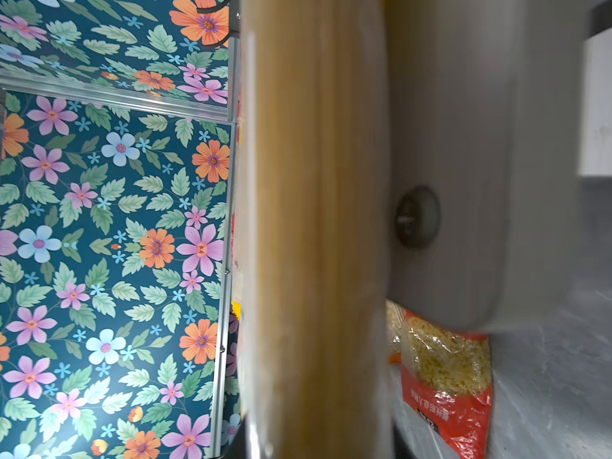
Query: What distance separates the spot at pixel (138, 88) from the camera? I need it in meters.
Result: 0.699 meters
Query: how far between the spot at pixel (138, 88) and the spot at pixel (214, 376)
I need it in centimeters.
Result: 76.9 centimeters
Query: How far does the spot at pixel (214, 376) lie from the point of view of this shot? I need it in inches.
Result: 31.9 inches
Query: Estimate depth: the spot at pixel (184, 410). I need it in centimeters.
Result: 80.1 centimeters
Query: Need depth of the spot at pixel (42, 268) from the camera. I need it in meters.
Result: 0.715 meters
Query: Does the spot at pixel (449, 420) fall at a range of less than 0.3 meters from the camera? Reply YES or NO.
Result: NO
